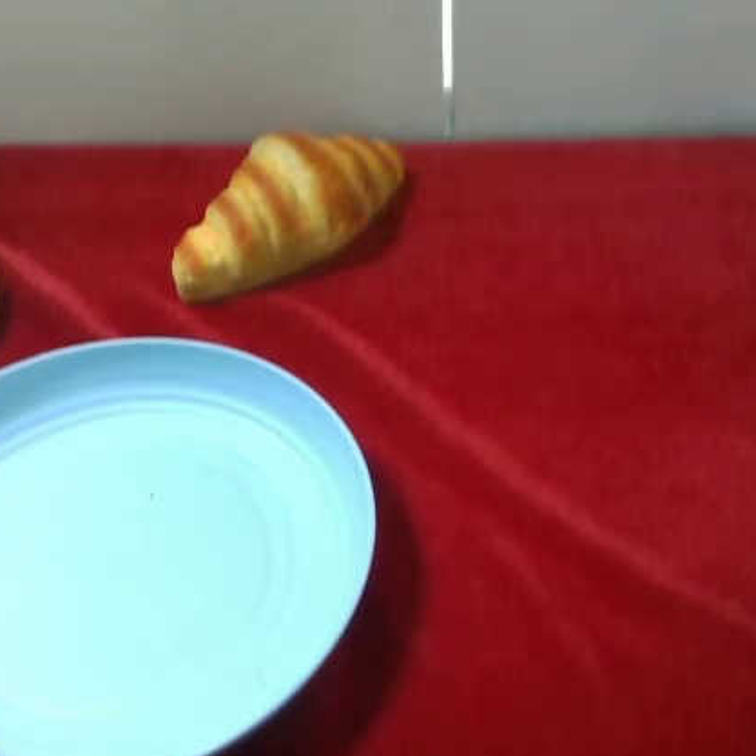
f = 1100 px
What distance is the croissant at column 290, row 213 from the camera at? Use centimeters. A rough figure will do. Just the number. 58
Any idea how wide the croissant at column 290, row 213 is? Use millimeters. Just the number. 76
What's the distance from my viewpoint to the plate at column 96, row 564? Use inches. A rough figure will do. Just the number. 18
